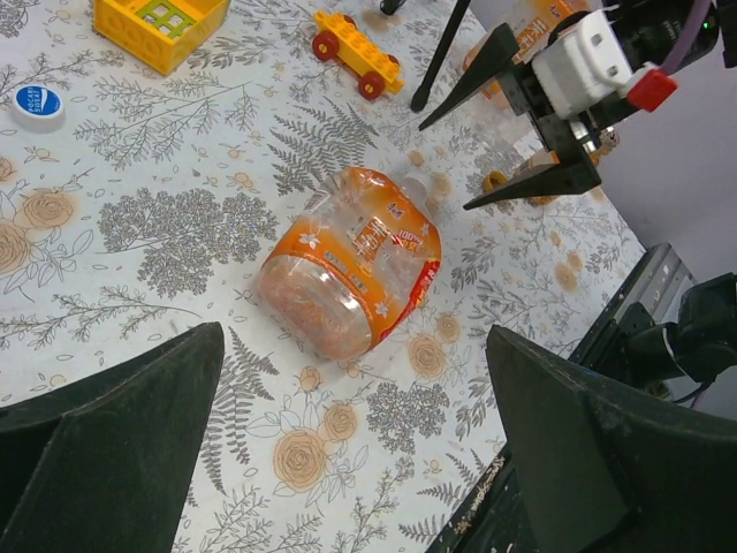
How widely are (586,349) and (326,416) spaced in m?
0.349

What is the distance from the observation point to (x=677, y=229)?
70.9 centimetres

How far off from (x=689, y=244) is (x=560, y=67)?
0.611 meters

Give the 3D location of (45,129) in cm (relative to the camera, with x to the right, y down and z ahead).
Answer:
(-21.9, -10.5, 31.1)

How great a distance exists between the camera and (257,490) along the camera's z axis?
29.3cm

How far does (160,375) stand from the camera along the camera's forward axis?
4.07 inches

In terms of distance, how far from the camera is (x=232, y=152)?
1.267 ft

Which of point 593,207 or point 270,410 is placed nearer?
point 270,410

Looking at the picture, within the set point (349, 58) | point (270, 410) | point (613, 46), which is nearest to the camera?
point (613, 46)

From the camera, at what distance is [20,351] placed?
10.19 inches

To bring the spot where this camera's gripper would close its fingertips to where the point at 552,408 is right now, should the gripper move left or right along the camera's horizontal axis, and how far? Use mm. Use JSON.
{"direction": "right", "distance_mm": 44}

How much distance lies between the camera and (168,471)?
0.108m

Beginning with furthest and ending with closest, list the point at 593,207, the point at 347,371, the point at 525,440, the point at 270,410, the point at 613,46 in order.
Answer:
the point at 593,207, the point at 347,371, the point at 270,410, the point at 613,46, the point at 525,440

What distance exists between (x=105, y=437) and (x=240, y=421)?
23.5 centimetres

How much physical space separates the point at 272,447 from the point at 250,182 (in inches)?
8.41

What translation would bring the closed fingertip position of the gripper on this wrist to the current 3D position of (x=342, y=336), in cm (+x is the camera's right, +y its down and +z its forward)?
(-1.0, 2.0, 15.9)

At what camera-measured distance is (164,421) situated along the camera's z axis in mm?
105

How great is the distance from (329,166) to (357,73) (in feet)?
0.473

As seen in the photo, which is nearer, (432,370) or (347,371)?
(347,371)

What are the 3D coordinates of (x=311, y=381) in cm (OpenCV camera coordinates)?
(-3.6, 7.6, 34.0)

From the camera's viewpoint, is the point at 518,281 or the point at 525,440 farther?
the point at 518,281

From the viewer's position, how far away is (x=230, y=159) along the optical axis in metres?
0.382

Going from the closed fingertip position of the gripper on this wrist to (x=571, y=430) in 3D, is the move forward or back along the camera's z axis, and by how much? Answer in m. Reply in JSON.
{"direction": "back", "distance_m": 0.058}

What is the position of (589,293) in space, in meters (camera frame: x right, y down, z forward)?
(0.293, 0.016, 0.574)

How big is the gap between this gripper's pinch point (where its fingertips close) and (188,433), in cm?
5.8

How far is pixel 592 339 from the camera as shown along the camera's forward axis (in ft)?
1.767
